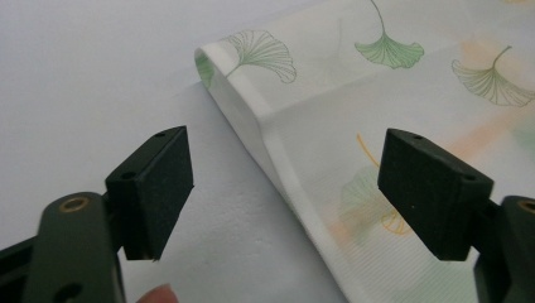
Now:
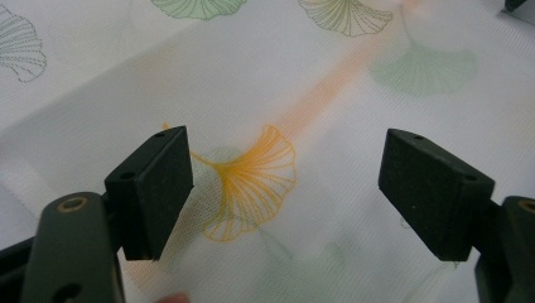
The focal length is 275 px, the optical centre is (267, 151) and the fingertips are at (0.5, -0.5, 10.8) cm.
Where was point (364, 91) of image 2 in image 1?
[507, 149]
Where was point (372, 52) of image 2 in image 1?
[515, 121]
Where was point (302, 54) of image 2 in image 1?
[455, 109]
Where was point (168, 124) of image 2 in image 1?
[360, 134]
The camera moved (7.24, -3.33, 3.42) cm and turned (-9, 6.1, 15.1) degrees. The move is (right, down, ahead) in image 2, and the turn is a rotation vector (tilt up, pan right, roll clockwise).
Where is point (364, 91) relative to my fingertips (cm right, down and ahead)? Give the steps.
In image 1: (507, 149)
Lens distortion: small
Without the rotation = (507, 149) rotated by (9, -6.1, -15.1) degrees = (452, 52)
Disparity in x = 452 − 364 = 88 px
Pixels from centre = 452 − 267 = 185 px
Depth = (focal length × move right − pixels from centre × move ahead) / disparity = (275 × 7.24 − 185 × 3.42) / 88 = (1991 − 632.7) / 88 = 1358.3 / 88 = 15.4 cm
Right of the camera = (x − centre x) × depth / focal length = (364 − 267) × 15.4 / 275 = 5.4 cm
Down from the camera = (y − centre y) × depth / focal length = (91 − 151) × 15.4 / 275 = -3.4 cm
Offset = (right, down, depth) − fingertips = (5.4, -3.4, 15.4) − (0.5, -0.5, 10.8) = (4.9, -2.9, 4.6) cm
Between the fingers? no
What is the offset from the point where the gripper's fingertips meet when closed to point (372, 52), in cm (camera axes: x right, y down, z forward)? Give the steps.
In image 1: (515, 121)
Lens distortion: small
Without the rotation = (515, 121) rotated by (9, -6.1, -15.1) degrees = (456, 23)
Disparity in x = 456 − 372 = 84 px
Pixels from centre = 456 − 267 = 189 px
Depth = (focal length × move right − pixels from centre × move ahead) / disparity = (275 × 7.24 − 189 × 3.42) / 84 = (1991 − 646.38) / 84 = 1344.62 / 84 = 16.0 cm
Right of the camera = (x − centre x) × depth / focal length = (372 − 267) × 16.0 / 275 = 6.1 cm
Down from the camera = (y − centre y) × depth / focal length = (52 − 151) × 16.0 / 275 = -5.8 cm
Offset = (right, down, depth) − fingertips = (6.1, -5.8, 16.0) − (0.5, -0.5, 10.8) = (5.6, -5.3, 5.2) cm
Between the fingers? no
